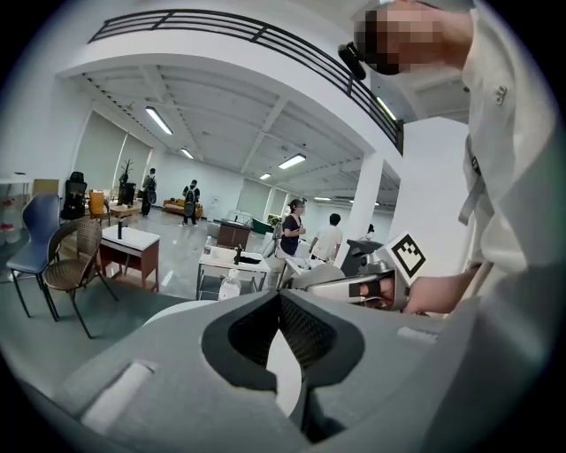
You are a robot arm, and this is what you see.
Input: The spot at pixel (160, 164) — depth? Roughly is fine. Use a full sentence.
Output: The spot at pixel (160, 164) sits 382cm from the camera.
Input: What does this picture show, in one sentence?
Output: It shows a gripper in the foreground of a large white room with furniture, several people in the background, and a person close by on the right.
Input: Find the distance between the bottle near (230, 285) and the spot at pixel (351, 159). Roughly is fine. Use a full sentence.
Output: The bottle near (230, 285) and the spot at pixel (351, 159) are 324cm apart.
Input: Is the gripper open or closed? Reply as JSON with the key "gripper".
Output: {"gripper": "open"}
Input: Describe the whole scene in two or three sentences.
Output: A wide fisheye view looks past a gripper into a bright indoor space with white walls, a curved balcony with a dark railing, and ceiling lights. There are tables and chairs on the left and several people standing further back. A person in a light-coloured top is close to the camera on the right, with their face blurred out.
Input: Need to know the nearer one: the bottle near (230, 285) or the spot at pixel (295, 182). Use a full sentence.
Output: Weighing the bottle near (230, 285) against the spot at pixel (295, 182) for camera distance, the nearer is the bottle near (230, 285).
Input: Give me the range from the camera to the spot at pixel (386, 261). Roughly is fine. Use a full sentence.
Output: In this image, the depth of the spot at pixel (386, 261) is roughly 16cm.
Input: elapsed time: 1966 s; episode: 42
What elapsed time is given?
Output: 1966 s
